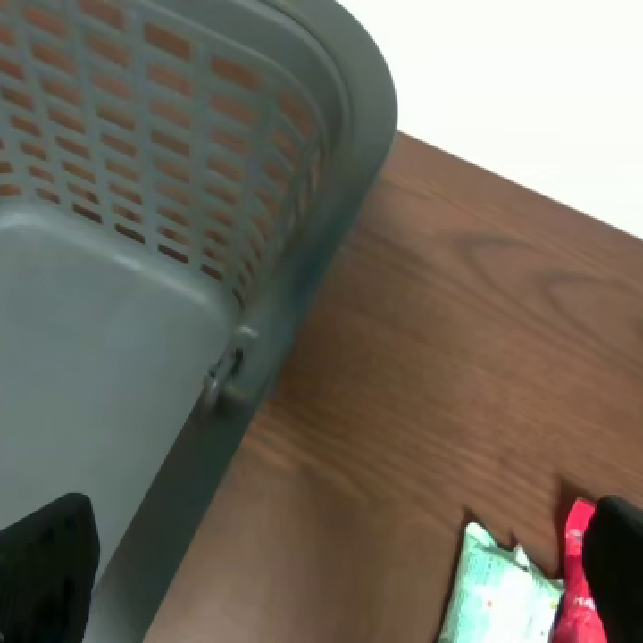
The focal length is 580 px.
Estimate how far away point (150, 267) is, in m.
0.442
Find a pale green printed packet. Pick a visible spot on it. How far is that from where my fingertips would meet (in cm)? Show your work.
Where the fingertips would meet: pixel (331, 527), depth: about 9.5 cm
Pale green printed packet: pixel (504, 597), depth: about 40.7 cm
Ahead = object depth - fingertip depth = 40.7 - 9.5 = 31.2 cm
Right of the fingertips: about 11.9 cm
Down from the fingertips: about 16.1 cm
Straight-line distance = sqrt(ahead^2 + right^2 + down^2) = sqrt(31.2^2 + 11.9^2 + 16.1^2) = 37.1 cm
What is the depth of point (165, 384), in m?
0.417
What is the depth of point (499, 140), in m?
0.562
